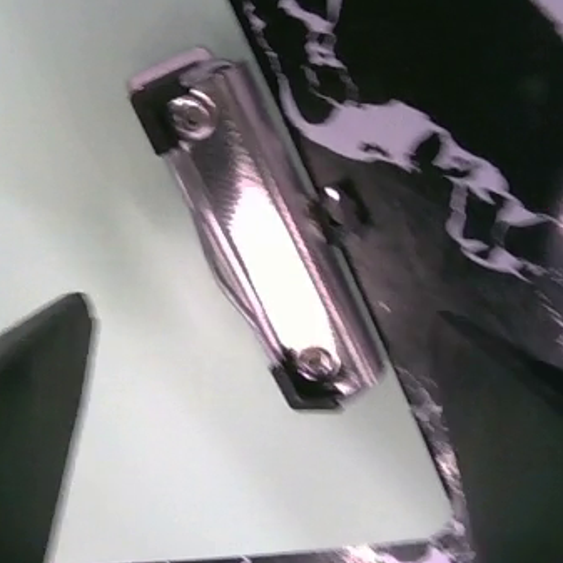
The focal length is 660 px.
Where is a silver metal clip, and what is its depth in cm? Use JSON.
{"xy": [268, 229], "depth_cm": 16.1}
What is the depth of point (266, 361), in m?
0.184
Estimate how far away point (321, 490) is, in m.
0.204
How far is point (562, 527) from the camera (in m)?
0.086
